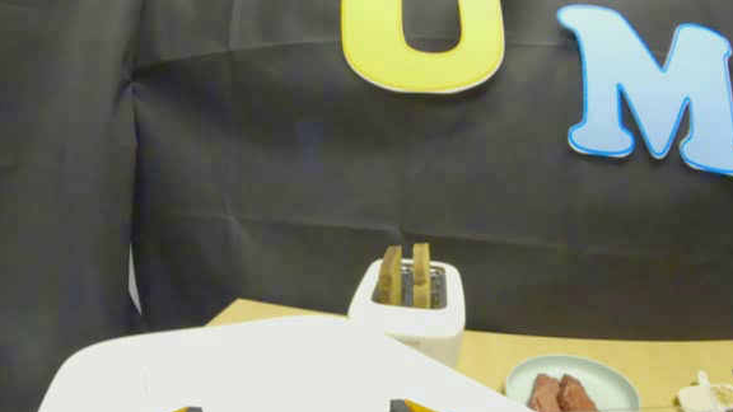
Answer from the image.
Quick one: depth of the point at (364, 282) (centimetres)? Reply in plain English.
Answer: I'd estimate 48.6 cm.
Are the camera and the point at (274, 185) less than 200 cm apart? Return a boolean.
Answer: True
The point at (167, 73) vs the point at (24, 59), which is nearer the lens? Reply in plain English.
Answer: The point at (24, 59) is in front.
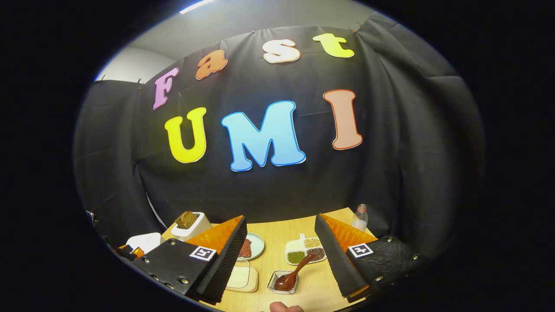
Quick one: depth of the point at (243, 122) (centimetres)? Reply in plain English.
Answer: I'd estimate 55.5 cm.
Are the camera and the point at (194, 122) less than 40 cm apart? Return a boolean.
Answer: False
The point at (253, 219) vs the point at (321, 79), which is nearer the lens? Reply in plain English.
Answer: The point at (321, 79) is in front.
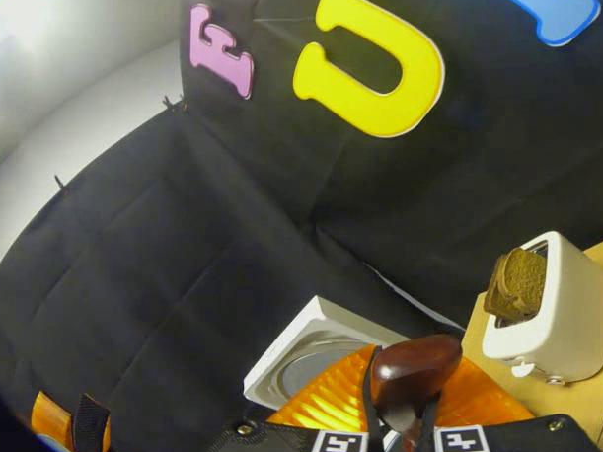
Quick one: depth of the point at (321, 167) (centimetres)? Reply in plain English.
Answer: I'd estimate 75.9 cm.
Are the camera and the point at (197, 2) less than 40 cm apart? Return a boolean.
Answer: False
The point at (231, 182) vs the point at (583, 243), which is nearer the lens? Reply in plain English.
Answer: The point at (583, 243) is in front.
